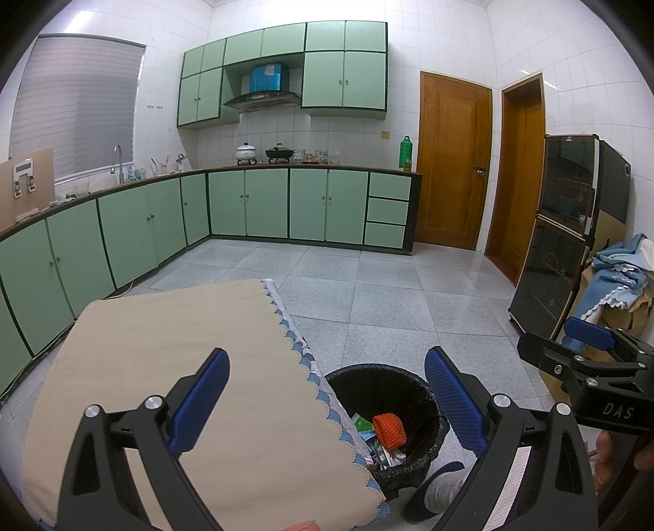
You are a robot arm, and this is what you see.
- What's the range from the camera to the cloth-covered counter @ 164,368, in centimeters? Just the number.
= 32.9
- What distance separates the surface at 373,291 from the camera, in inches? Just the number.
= 63.9
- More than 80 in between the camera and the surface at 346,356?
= no
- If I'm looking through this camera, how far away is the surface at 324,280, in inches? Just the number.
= 68.7
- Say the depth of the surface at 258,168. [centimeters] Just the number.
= 212.2
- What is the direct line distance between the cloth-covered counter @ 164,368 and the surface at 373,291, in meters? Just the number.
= 1.415
